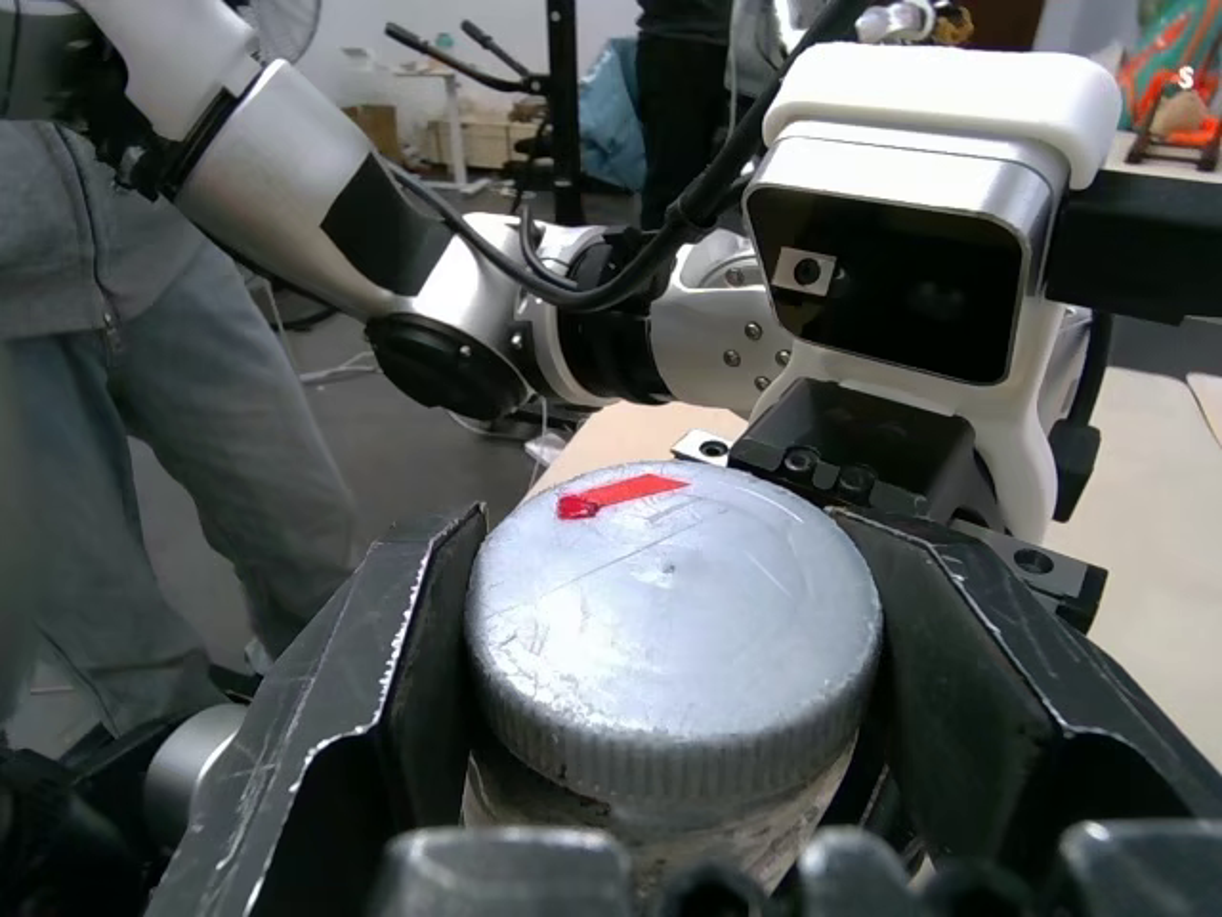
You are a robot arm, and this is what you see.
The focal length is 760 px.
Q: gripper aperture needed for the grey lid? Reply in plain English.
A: Approximately 4.3 cm.
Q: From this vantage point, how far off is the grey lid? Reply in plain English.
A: I'd estimate 7.6 cm.
